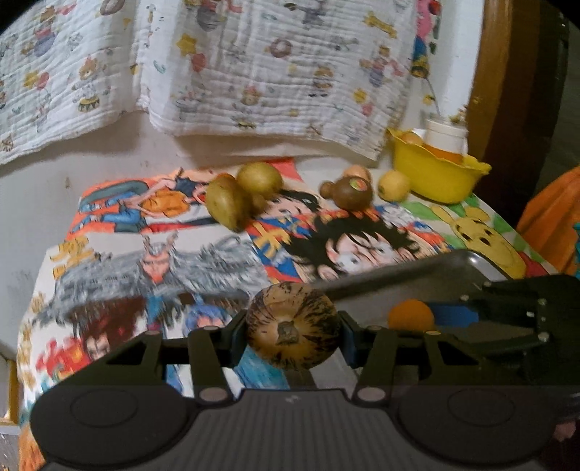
Give me the range from the camera to the round brown streaked fruit at [292, 326]. 122 millimetres
Any idea how far the round brown streaked fruit at [292, 326] is from pixel [360, 44]? 456 millimetres
Where along the depth axis is pixel [298, 217], counting from the camera? 358 millimetres
